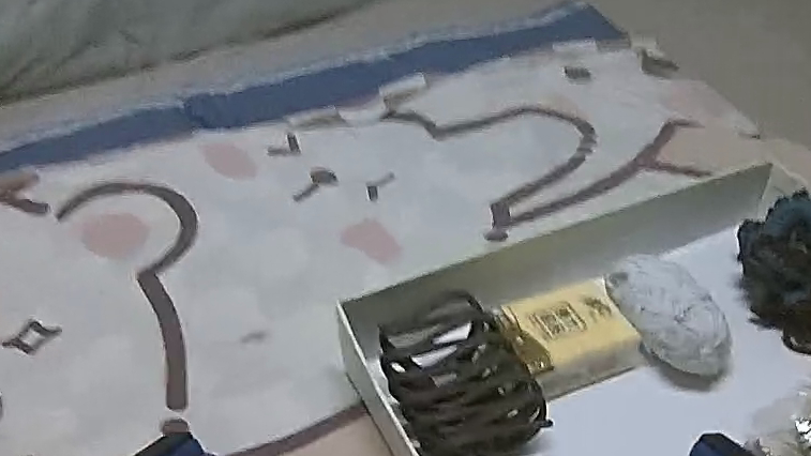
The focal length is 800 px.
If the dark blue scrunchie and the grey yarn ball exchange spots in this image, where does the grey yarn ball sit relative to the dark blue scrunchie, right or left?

Right.

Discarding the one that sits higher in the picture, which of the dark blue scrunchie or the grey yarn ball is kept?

The grey yarn ball.

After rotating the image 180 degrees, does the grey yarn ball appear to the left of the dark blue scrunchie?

No.

